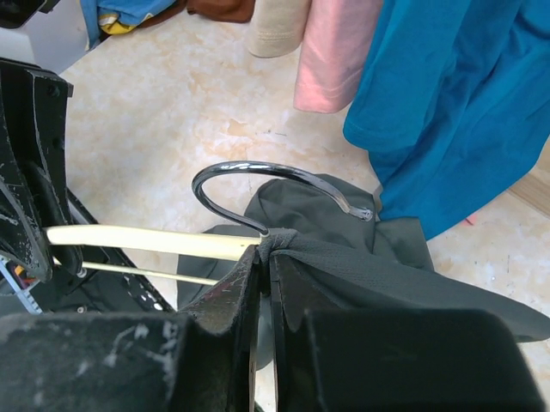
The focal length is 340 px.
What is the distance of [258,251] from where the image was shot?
0.138 metres

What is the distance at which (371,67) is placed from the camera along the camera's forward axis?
0.215m

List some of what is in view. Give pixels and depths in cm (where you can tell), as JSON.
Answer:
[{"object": "teal shirt", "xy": [465, 102], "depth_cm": 41.5}, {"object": "t-shirt", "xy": [360, 250]}, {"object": "pink garment", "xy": [335, 51], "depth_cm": 25.6}, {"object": "hanger", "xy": [146, 241]}]

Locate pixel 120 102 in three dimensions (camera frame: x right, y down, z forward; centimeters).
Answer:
(-25.7, -17.7, 55.7)

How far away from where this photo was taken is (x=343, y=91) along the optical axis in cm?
28.4

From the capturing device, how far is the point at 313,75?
293 mm

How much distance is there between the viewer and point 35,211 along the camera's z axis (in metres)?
0.191

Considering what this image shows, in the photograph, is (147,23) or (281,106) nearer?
(281,106)

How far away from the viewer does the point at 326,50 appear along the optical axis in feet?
0.854

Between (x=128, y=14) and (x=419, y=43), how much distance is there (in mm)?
552

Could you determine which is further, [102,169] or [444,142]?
[102,169]

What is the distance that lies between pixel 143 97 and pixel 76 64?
15.8 cm

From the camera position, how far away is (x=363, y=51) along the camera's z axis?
25.9 cm

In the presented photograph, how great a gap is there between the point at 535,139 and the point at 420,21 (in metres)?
0.345

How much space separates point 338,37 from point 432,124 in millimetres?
232

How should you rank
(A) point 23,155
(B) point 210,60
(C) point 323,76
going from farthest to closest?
(B) point 210,60
(C) point 323,76
(A) point 23,155

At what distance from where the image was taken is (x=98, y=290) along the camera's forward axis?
441 mm

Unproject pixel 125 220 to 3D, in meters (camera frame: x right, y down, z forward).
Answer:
(-0.215, 0.016, 0.480)
